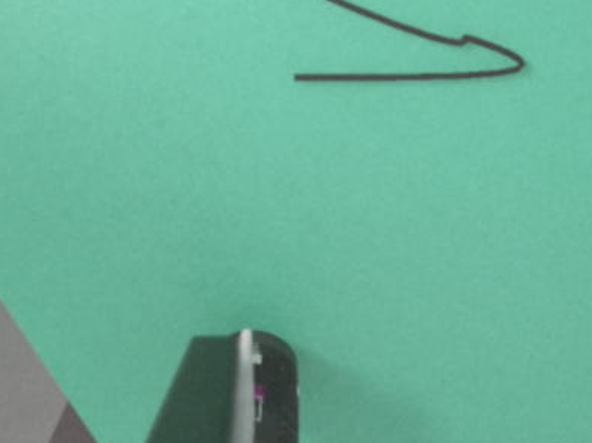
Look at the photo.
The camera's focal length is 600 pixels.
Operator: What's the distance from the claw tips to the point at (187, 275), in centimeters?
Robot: 35.1 centimeters
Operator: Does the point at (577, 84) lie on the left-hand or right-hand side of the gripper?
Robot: right
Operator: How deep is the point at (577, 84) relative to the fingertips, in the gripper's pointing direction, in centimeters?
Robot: 28.6 centimeters
